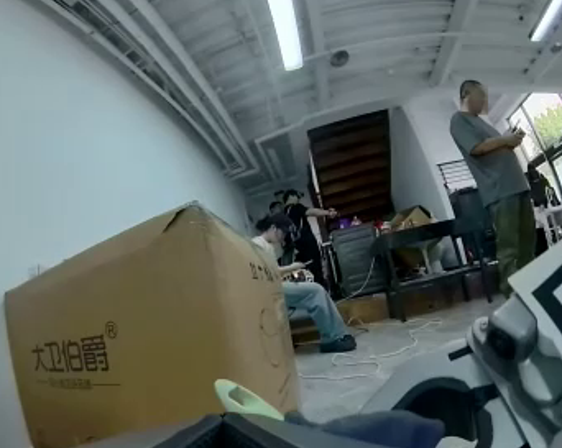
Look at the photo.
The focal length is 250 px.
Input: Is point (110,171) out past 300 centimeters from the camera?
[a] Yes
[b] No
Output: b
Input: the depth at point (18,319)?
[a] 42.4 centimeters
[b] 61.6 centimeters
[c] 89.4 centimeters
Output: a
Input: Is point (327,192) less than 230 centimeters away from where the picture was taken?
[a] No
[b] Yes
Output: a
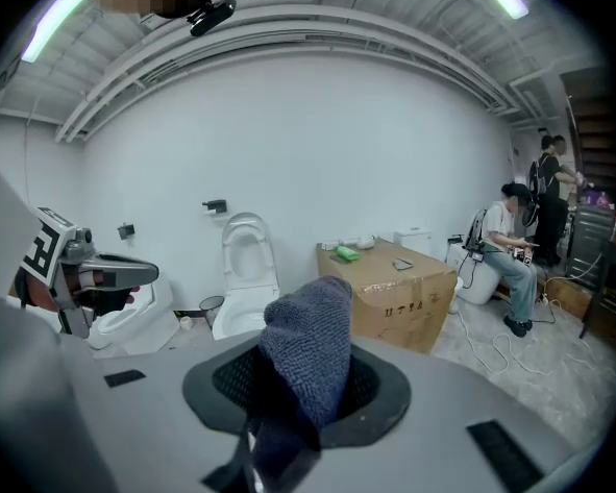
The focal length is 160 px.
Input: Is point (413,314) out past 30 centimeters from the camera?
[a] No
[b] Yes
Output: b
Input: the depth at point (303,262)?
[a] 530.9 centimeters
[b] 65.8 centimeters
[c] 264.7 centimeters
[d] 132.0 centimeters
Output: d
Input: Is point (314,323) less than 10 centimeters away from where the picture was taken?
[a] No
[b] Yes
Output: b
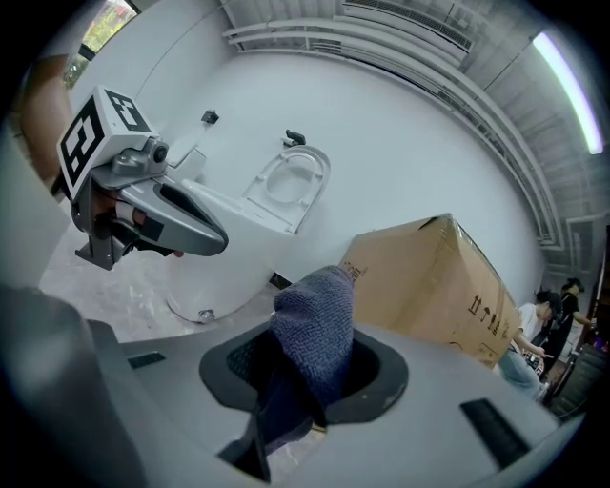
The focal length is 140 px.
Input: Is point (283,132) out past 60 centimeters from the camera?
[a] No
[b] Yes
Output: b
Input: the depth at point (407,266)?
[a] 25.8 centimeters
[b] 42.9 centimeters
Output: a
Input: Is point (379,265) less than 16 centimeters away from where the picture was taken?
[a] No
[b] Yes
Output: a
